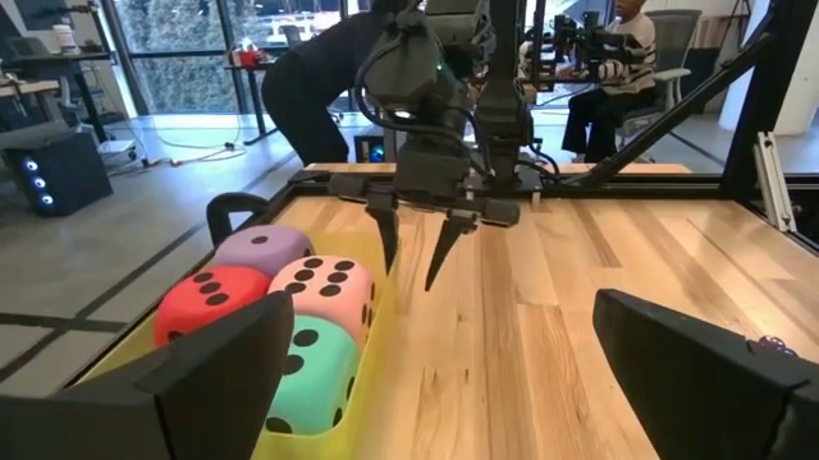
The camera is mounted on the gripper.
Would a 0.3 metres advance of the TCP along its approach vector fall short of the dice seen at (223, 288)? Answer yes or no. No.
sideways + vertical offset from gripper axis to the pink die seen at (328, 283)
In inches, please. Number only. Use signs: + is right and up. -3.1, -3.8
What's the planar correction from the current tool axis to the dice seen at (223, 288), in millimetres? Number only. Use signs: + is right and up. -165, -101
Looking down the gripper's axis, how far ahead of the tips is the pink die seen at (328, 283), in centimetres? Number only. 20.4
